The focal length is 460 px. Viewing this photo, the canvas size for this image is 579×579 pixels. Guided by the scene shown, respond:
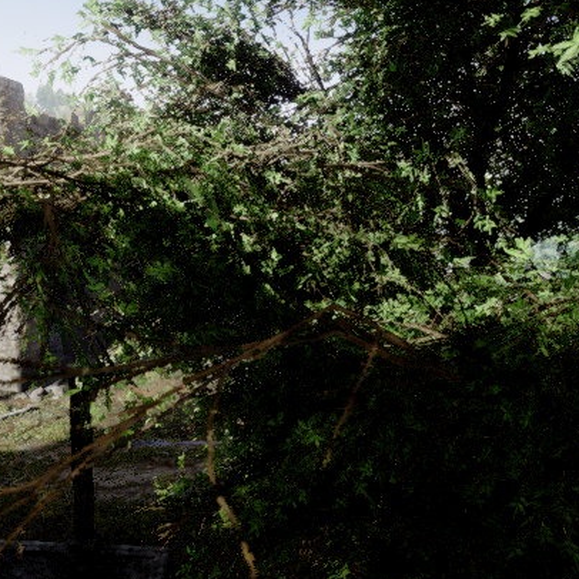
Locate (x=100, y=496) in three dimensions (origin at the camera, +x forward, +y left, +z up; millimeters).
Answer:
(12726, 5614, -6184)

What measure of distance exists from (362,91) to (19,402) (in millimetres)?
18657

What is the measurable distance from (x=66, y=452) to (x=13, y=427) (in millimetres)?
3127

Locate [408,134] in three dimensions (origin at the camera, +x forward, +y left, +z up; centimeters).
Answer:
(535, -131, 167)

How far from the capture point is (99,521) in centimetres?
1154

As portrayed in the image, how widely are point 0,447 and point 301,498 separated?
679 inches

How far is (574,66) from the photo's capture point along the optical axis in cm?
350

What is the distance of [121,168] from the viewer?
99.2 inches

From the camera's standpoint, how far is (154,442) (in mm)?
15877

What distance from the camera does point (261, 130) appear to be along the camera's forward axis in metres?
6.19

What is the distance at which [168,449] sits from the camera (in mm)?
15500

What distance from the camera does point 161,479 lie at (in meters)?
13.7

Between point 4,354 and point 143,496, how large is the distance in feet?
34.6

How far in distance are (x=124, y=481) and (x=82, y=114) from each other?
16802 millimetres

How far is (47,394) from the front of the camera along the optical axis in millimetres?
19044

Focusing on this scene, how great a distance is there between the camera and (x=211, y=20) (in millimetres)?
5509

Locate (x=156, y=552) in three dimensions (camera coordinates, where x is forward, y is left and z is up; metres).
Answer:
(9.87, 3.11, -6.15)

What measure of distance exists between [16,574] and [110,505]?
3.55 meters
